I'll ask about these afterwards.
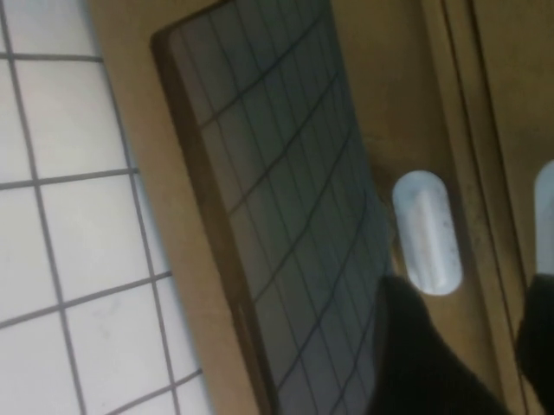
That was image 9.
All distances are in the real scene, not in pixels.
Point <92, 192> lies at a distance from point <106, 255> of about 27 mm.
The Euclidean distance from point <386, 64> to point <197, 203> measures 95 mm.
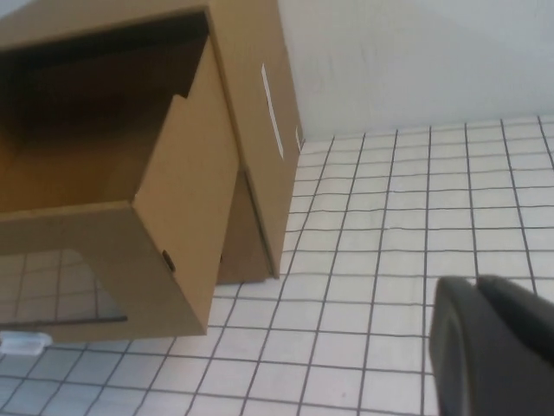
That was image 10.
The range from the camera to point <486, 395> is 72 mm.
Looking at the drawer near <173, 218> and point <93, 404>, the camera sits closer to the drawer near <173, 218>.
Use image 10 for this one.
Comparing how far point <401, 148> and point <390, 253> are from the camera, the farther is point <401, 148>.
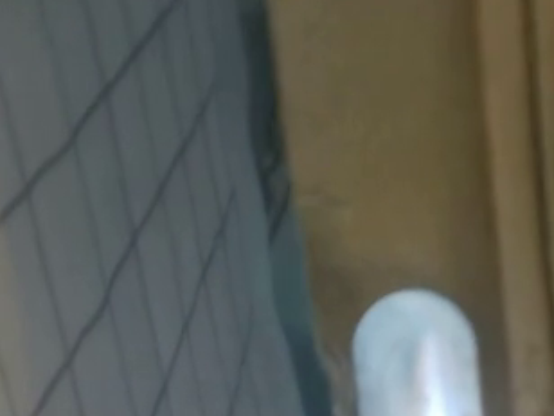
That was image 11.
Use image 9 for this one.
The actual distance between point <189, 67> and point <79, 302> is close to 104 mm.
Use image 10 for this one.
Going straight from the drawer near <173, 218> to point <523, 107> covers 590 mm.
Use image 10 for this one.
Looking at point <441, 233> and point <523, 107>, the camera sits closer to point <441, 233>.
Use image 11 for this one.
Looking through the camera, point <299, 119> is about 143 mm away.
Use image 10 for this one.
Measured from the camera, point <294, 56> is 737 mm away.
